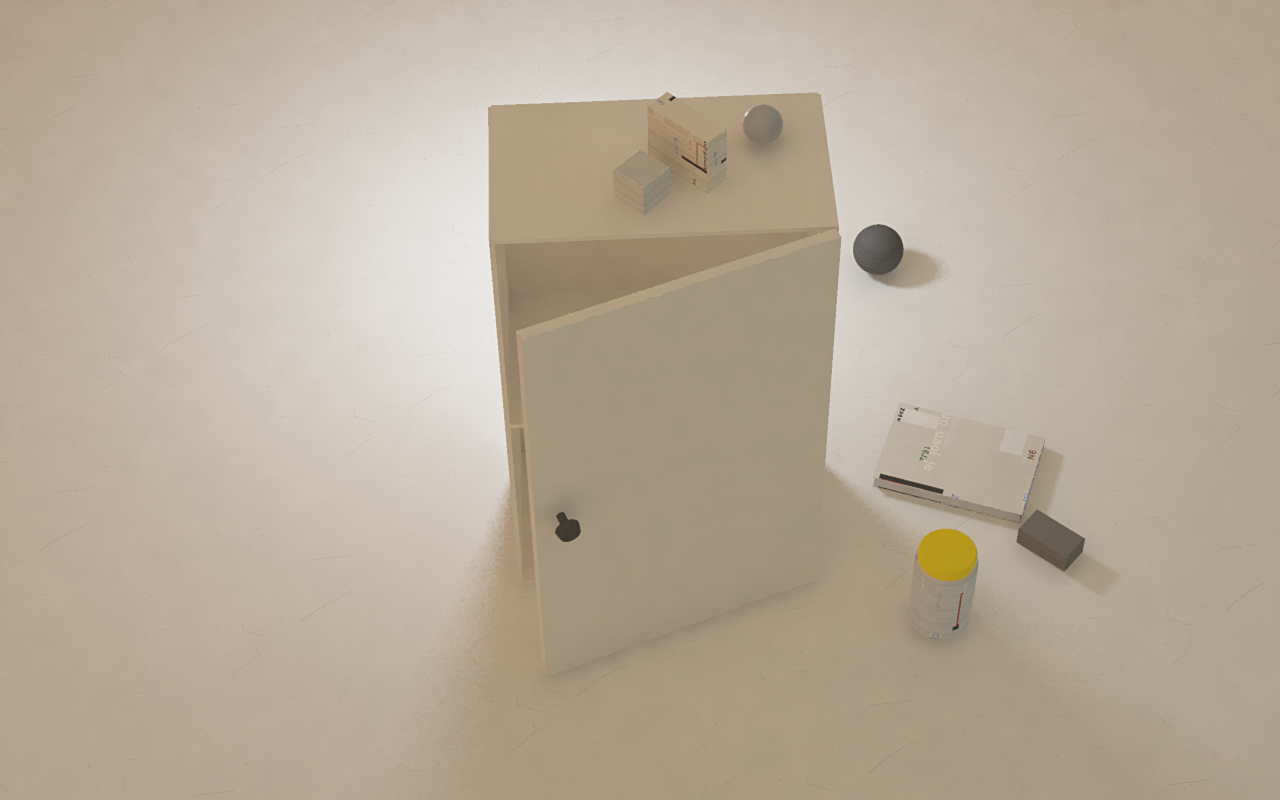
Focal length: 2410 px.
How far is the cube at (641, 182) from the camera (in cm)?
249.5
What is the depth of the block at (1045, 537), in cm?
286.2
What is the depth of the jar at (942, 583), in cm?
267.8
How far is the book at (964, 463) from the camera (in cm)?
291.7
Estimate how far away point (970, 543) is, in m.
2.733
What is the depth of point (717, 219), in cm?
243.7
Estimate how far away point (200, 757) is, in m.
2.713
